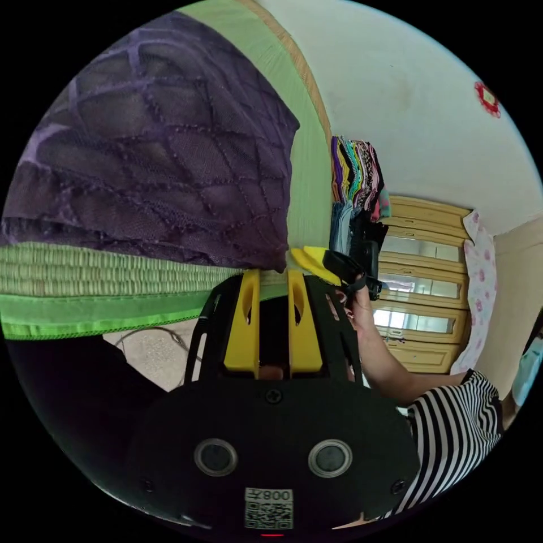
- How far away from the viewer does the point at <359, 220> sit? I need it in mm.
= 1056
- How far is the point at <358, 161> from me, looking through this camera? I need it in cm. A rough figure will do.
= 66
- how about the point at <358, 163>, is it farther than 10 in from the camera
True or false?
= true
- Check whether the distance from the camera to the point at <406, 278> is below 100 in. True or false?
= true
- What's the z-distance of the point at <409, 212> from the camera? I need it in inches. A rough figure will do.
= 44
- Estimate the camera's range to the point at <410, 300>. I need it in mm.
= 1194
